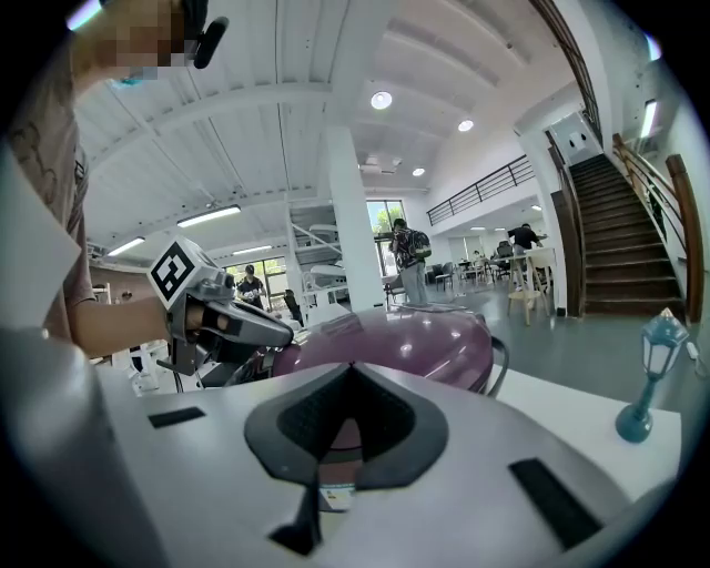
(1) Estimate depth: pixel <347, 236>.
1. 4.6 feet 2. 2.2 feet
Solution: 1.
(2) I want to know how far pixel <216, 168> is from the camera.
1. 5.5 feet 2. 2.3 feet 3. 3.6 feet 4. 8.4 feet
Solution: 1.
(3) camera to pixel <235, 193> distance pls
1. 4.1 feet 2. 7.8 feet
Solution: 2.
(4) What's the distance between pixel <221, 185> and pixel <235, 193>?
1. 1.1 feet 2. 0.8 feet
Solution: 1.
(5) Which of pixel <497, 316> and pixel <217, 284> is the camera farther from?
1. pixel <217, 284> 2. pixel <497, 316>
Solution: 2.
(6) How far off is pixel <407, 184> from whoever took this picture?
1. 23.7 feet 2. 13.8 feet
Solution: 1.
(7) What's the distance from my viewpoint to pixel <221, 185>?
1. 6.7 feet 2. 3.7 feet 3. 2.0 feet 4. 12.3 feet
Solution: 1.
